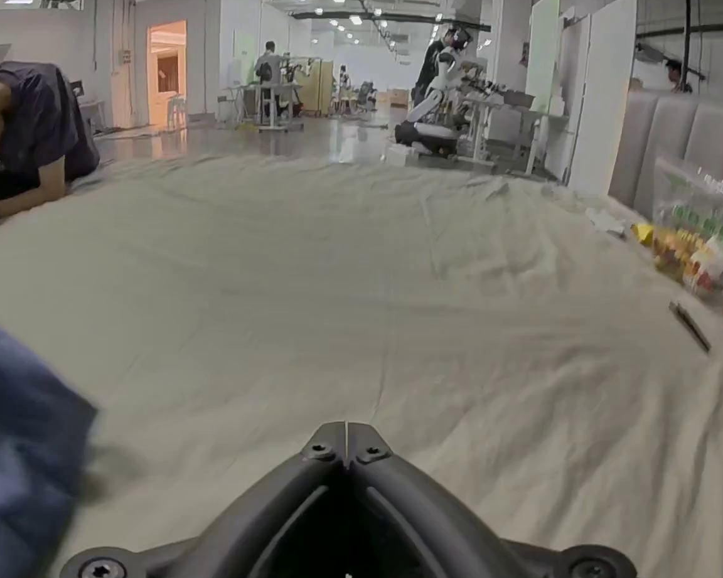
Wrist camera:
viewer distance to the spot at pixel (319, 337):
31 cm
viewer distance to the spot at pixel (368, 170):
89 cm
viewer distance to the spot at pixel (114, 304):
32 cm
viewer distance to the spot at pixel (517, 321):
35 cm
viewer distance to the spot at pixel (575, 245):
55 cm
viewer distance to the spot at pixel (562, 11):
289 cm
